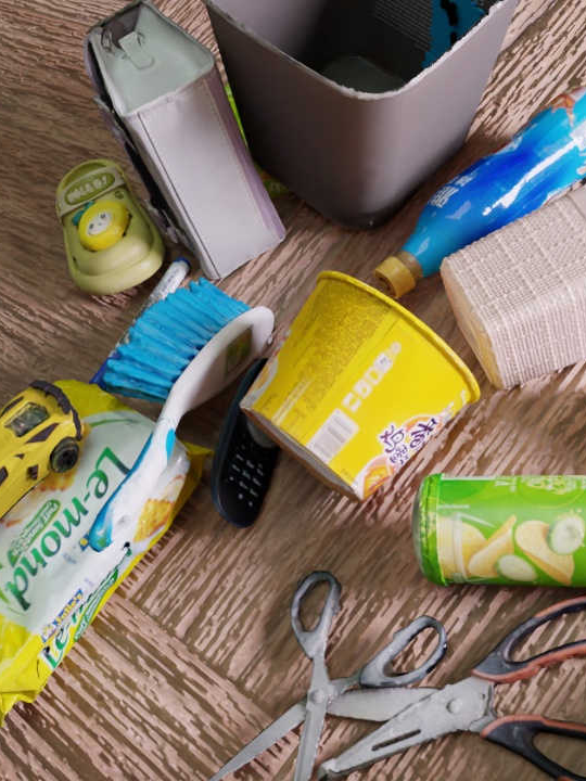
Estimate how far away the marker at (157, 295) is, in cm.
87.1
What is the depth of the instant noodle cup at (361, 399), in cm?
68.5
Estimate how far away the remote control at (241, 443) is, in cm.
73.9
